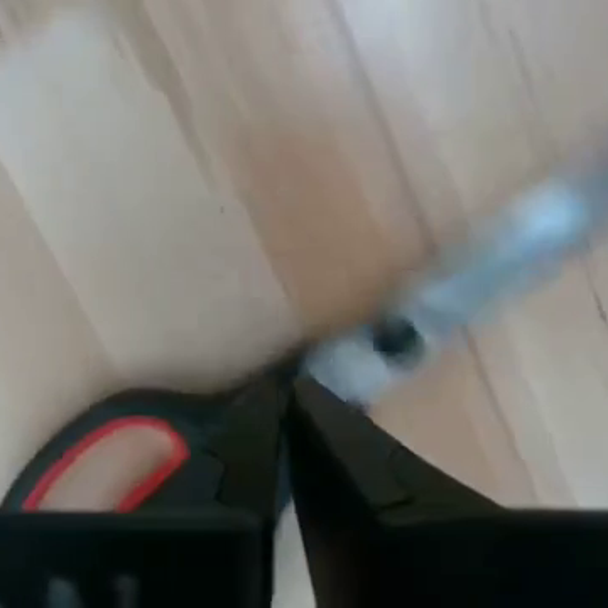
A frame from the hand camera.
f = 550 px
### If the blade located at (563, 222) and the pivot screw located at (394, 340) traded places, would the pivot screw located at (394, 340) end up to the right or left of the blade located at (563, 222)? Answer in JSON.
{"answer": "right"}

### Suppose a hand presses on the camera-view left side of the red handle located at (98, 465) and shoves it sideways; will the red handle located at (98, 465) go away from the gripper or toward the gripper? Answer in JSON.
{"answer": "toward the gripper"}

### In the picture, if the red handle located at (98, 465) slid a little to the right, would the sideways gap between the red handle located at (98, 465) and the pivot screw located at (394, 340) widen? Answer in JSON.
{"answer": "no"}

